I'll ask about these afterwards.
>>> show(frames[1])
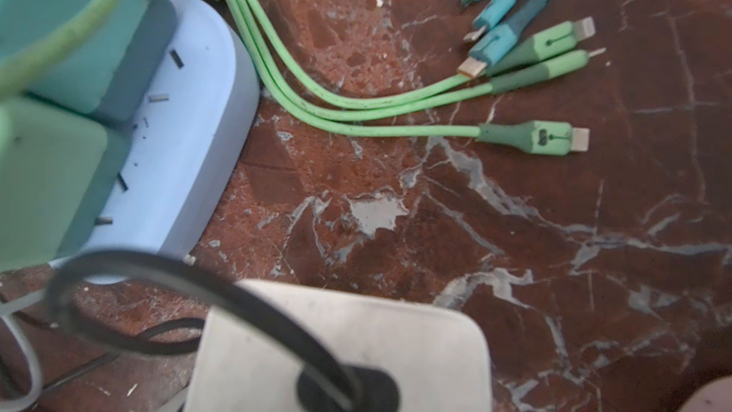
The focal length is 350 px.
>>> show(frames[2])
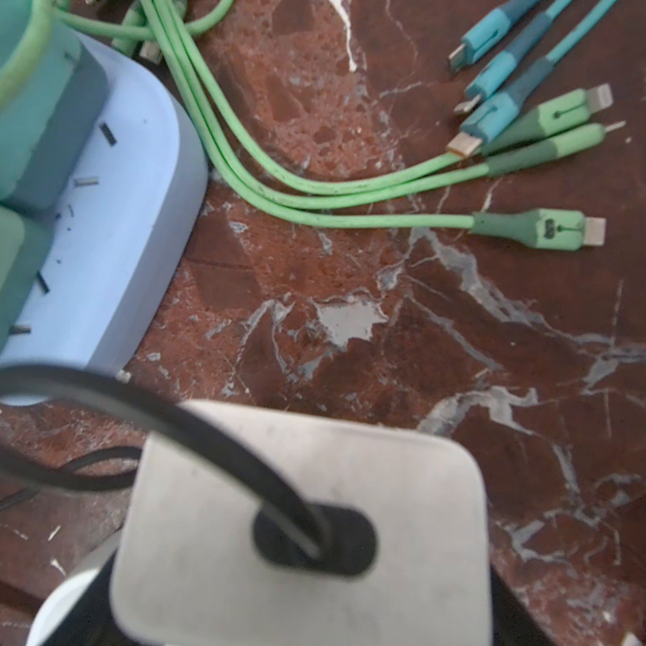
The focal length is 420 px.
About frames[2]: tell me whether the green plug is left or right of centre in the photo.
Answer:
right
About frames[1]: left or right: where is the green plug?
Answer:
right
